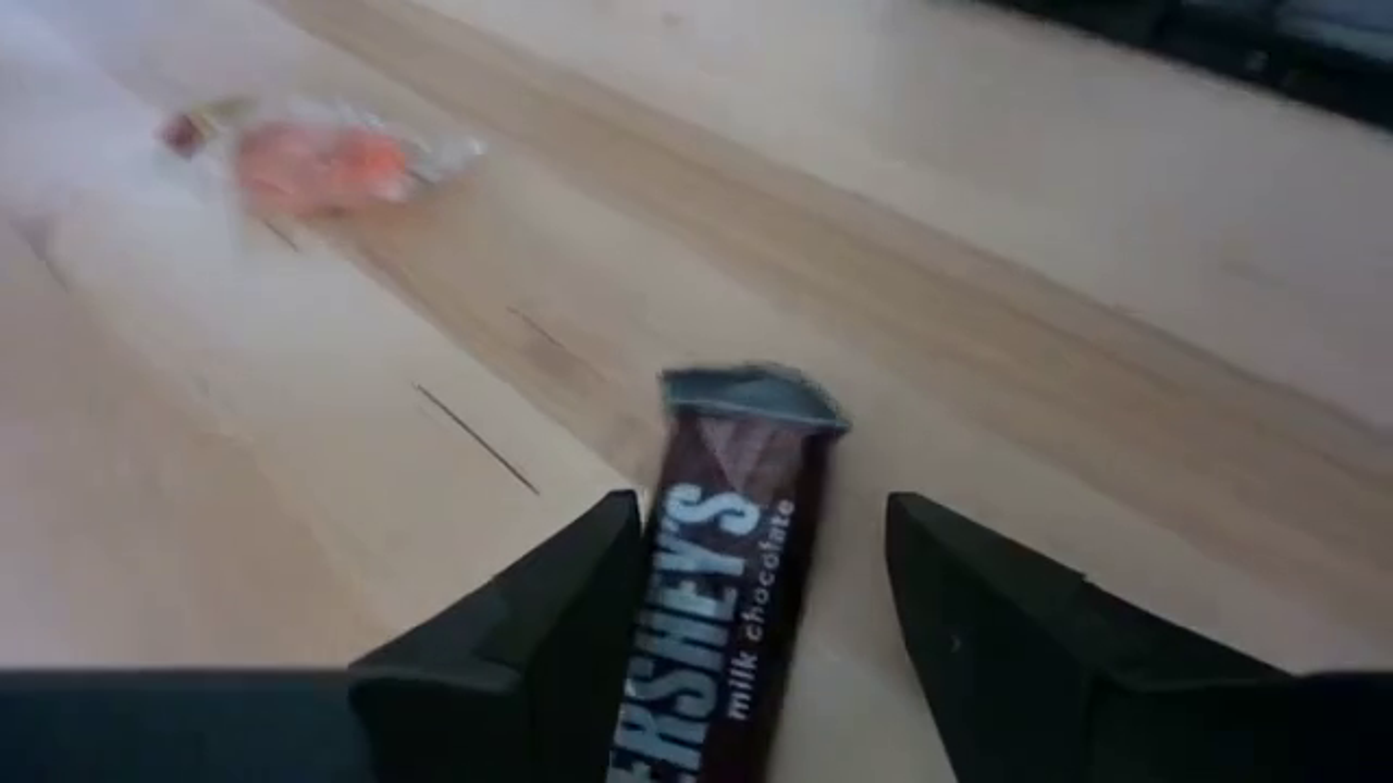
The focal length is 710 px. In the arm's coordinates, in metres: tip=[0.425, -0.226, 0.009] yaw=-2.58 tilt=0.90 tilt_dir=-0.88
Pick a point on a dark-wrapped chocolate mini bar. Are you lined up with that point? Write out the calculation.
Dark-wrapped chocolate mini bar: pixel (723, 599)
Where the gripper would land if it went straight down: (767, 520)
Offset right in the picture ≈ -0.007 m
Offset up in the picture ≈ -0.012 m
Picture right, in the arm's axes = (cos(yaw), sin(yaw)) = (cos(-2.58), sin(-2.58)) = (-0.846, -0.533)
Picture up, in the arm's axes = (-sin(yaw), cos(yaw)) = (0.533, -0.846)
Move = offset right · picture right + offset up · picture up = -0.007 · (-0.846, -0.533) + (-0.012) · (0.533, -0.846) = (0.000, 0.014) m
Goal = tip + move = (0.425, -0.226) + (0.000, 0.014) = (0.425, -0.212) m
Length of the move = √(0.000² + 0.014²) = 0.014 m
Lined up (within 0.02 m)? 0.014 < 0.02, so yes
